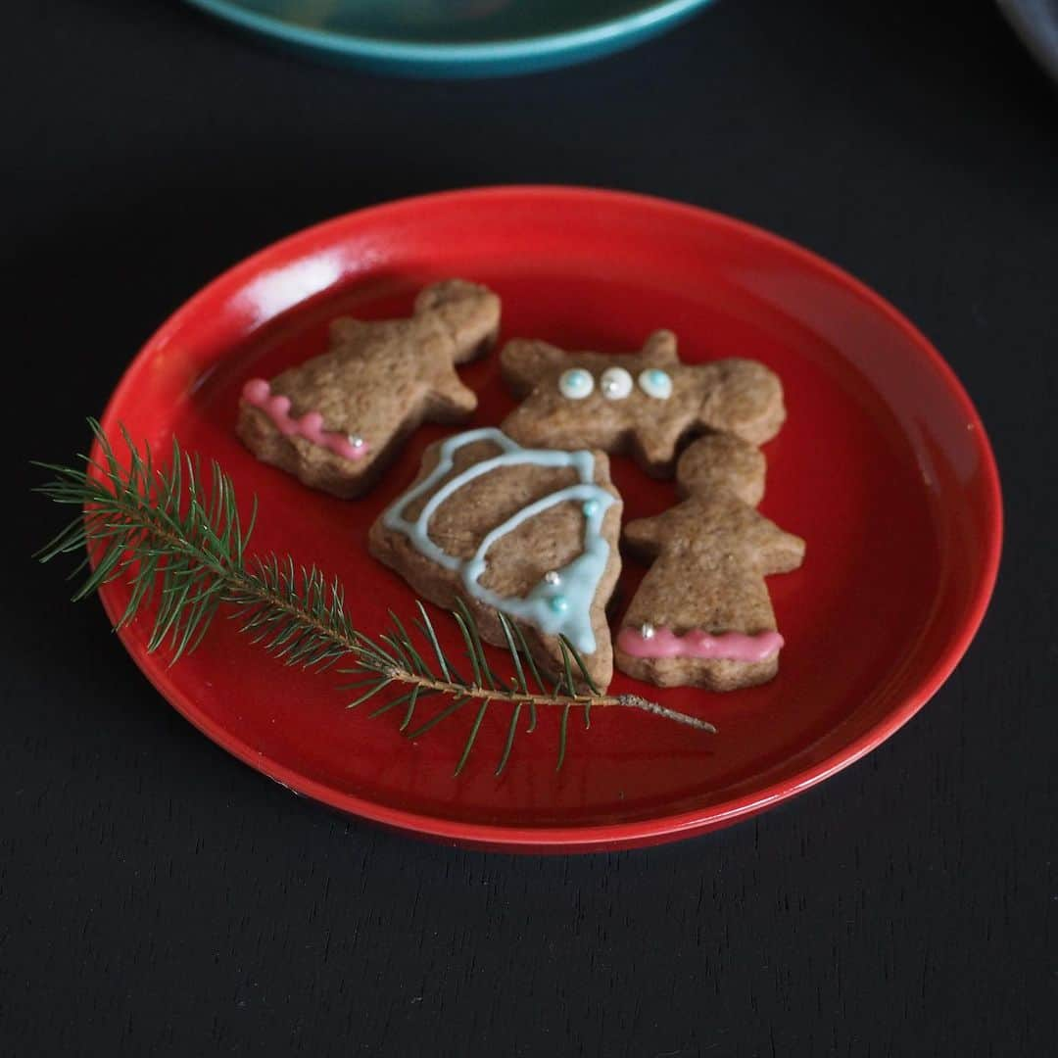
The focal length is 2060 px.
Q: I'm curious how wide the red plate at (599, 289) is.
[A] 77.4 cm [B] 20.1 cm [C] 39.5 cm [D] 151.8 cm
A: B
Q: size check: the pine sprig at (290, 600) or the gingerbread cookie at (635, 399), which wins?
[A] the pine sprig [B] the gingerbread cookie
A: A
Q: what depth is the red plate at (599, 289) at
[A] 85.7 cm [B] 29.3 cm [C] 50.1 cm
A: C
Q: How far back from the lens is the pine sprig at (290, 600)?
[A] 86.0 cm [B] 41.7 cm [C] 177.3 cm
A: B
